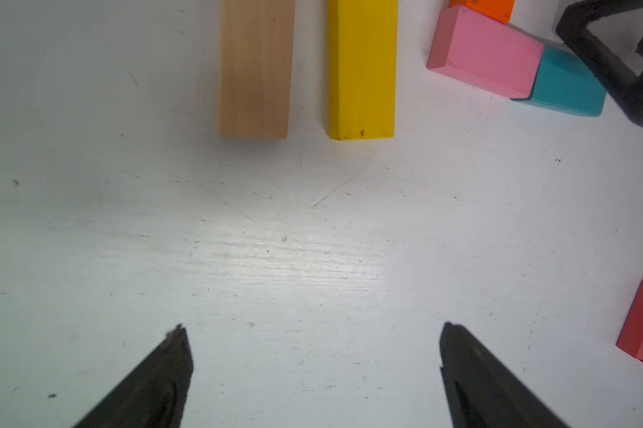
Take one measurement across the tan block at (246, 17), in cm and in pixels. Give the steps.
True size ≈ 2.9 cm
Edge pixels: (220, 17), (294, 19)
Size in the image = √((294 − 220)² + (19 − 17)²) = 74 px
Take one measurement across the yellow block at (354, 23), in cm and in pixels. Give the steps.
True size ≈ 3.2 cm
Edge pixels: (328, 23), (397, 23)
Size in the image = 397 − 328 = 69 px
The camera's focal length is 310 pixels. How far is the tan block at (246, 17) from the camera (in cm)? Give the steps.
Distance = focal length × true size / size in the image = 310 × 2.9 / 74 = 12.1 cm
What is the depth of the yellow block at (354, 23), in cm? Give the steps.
Distance = focal length × true size / size in the image = 310 × 3.2 / 69 = 14.4 cm
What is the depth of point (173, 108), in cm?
12.8
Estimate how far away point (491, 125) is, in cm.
17.7
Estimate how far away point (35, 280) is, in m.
0.12
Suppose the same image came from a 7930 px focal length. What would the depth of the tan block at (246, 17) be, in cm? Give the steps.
Distance = focal length × true size / size in the image = 7930 × 2.9 / 74 = 310.8 cm
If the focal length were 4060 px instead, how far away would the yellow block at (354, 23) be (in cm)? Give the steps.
Distance = focal length × true size / size in the image = 4060 × 3.2 / 69 = 188.3 cm
